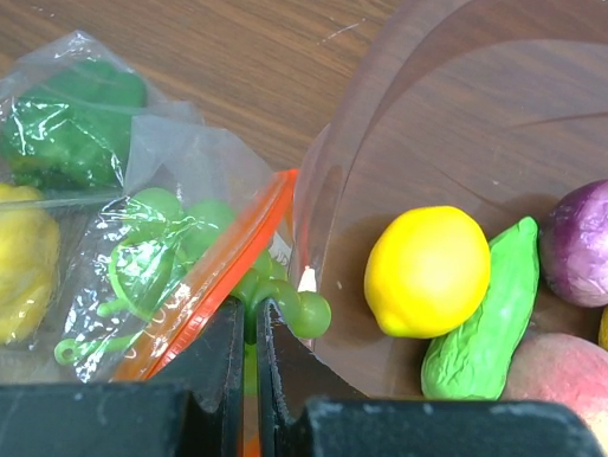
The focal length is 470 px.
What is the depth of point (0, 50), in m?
0.331
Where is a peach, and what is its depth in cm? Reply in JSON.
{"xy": [577, 378], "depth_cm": 24.7}
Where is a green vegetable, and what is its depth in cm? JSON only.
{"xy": [483, 315], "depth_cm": 27.0}
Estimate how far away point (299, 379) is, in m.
0.081
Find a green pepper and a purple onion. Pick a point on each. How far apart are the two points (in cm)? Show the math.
Green pepper: at (70, 124), depth ~ 23.9 cm
Purple onion: at (588, 244), depth ~ 26.6 cm
Gap in the image plane ~ 29.5 cm
Depth gap = 26.6 - 23.9 = 2.7 cm
Distance = sqrt(gap in the image plane**2 + depth gap**2) = sqrt(29.5**2 + 2.7**2) = 29.6 cm
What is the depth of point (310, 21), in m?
0.352
